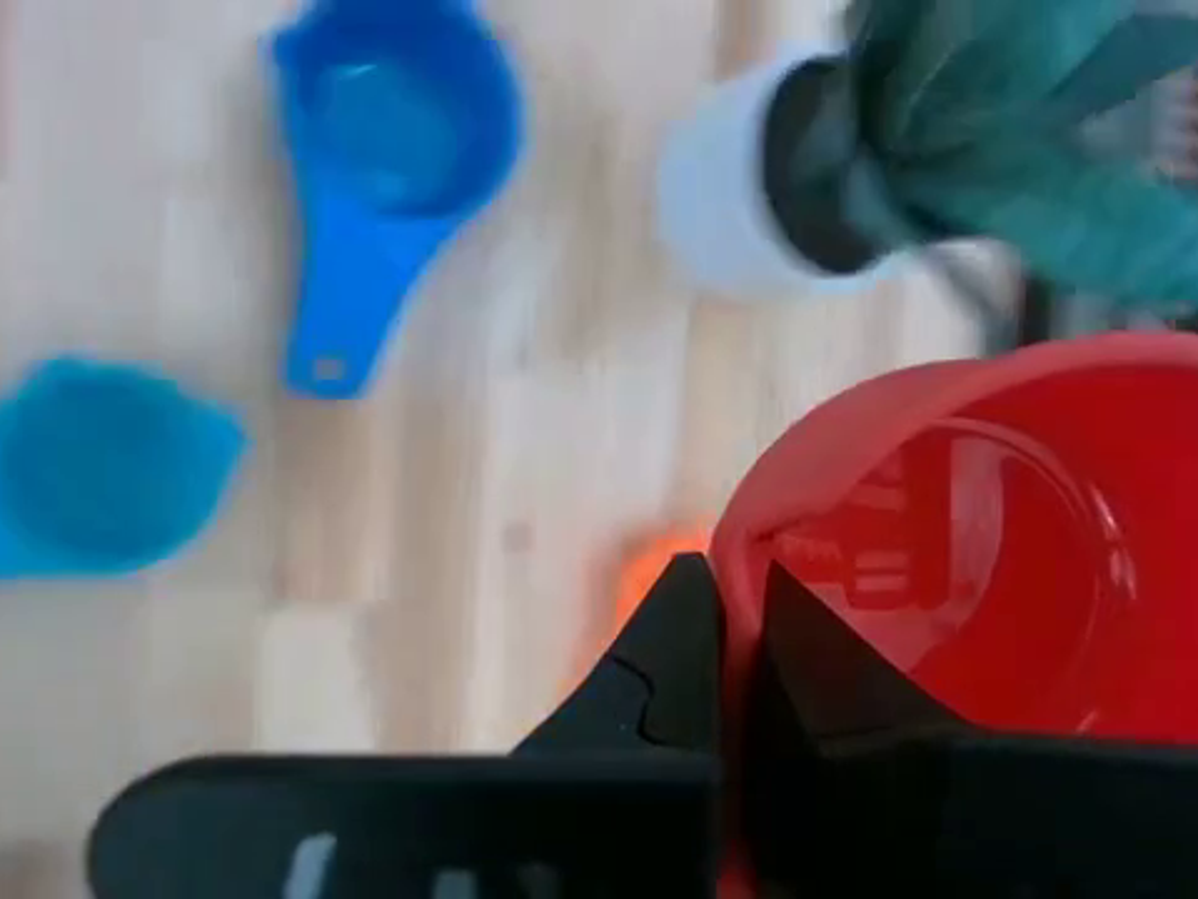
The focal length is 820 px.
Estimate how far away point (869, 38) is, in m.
0.261
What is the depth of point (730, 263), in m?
0.353
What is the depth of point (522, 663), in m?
0.372
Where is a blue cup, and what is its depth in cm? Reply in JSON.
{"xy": [398, 86], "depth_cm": 29.4}
